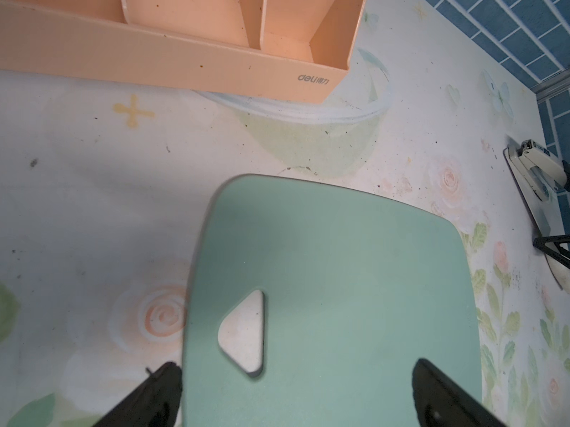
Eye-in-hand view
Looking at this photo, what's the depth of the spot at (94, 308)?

About 14.2 centimetres.

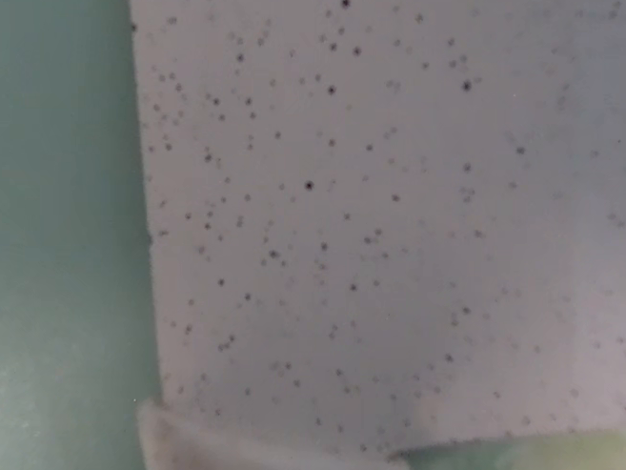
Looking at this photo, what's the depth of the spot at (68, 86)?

About 8.4 centimetres.

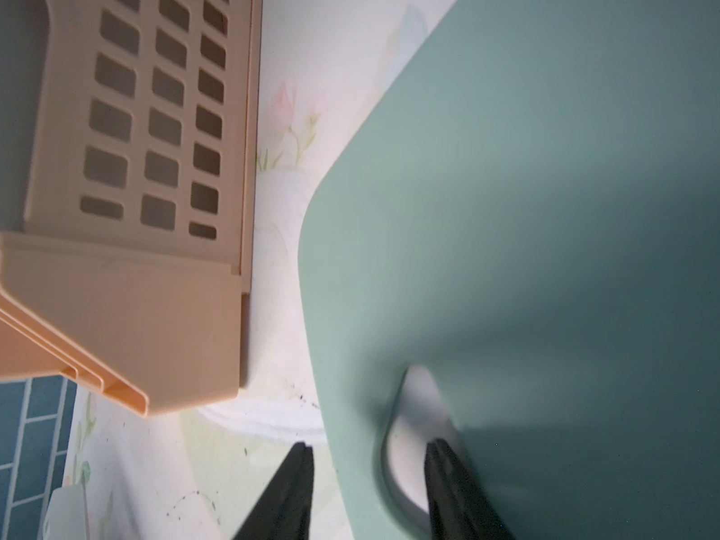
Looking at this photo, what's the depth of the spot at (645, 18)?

About 7.6 centimetres.

